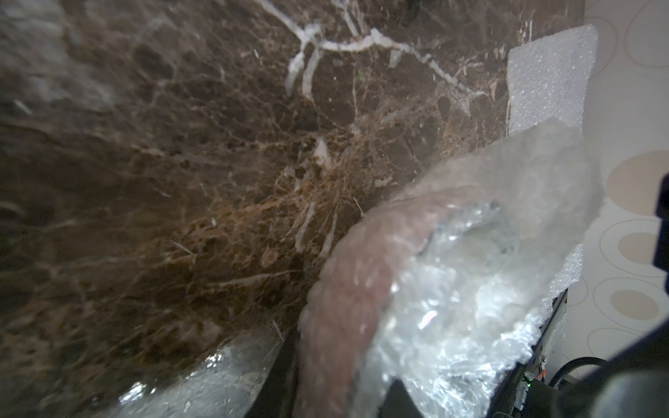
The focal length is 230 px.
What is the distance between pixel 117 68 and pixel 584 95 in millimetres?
597

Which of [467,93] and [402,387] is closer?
[402,387]

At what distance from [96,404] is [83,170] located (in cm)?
7.2

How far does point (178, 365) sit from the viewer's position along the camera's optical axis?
0.09m

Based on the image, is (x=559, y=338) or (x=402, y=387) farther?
(x=559, y=338)

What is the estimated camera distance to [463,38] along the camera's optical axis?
179mm

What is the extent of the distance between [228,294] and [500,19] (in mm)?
298

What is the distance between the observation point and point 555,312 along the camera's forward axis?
1.554 feet

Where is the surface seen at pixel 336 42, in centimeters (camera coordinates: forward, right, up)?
(11.5, 0.3, 7.6)

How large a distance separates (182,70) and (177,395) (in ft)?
0.37

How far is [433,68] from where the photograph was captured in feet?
0.53

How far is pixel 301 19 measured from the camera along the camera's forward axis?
10.4 centimetres

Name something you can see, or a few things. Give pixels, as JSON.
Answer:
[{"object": "film", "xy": [452, 290]}]

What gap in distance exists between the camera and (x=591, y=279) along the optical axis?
0.49 m

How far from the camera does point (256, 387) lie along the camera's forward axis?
110 millimetres

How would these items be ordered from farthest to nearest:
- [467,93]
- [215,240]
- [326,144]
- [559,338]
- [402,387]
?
[559,338] → [467,93] → [326,144] → [215,240] → [402,387]

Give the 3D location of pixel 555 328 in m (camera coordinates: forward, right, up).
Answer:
(0.473, 0.456, -0.226)

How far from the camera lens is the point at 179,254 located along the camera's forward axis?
8.6cm
